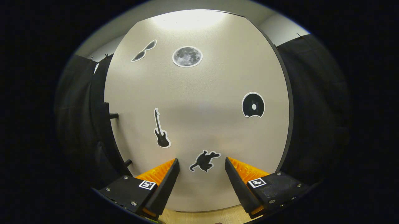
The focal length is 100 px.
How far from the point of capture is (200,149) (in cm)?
14.5

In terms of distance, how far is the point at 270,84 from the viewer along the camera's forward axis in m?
0.15

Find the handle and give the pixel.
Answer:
[107,137]

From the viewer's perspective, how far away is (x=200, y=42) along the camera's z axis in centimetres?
13.7

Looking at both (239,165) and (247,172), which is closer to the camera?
(247,172)

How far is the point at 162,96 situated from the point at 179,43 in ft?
0.38

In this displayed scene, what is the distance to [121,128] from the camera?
136 mm

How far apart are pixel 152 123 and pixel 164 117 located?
0.02 meters

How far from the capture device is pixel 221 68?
0.14m

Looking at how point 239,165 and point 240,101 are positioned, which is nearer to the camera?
point 239,165

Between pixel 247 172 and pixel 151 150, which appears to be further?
pixel 151 150

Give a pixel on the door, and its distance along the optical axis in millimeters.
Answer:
(199, 124), 143 millimeters

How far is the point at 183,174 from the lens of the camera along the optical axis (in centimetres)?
14.5

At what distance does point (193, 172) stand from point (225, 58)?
0.23m

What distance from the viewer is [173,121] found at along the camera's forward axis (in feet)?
0.46

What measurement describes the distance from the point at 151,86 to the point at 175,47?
92 millimetres

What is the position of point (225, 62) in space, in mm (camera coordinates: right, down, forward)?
(43, -96, 142)

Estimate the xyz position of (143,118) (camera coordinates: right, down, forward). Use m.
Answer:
(-0.088, 0.008, 0.138)

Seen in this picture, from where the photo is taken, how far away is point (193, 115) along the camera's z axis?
0.467 feet
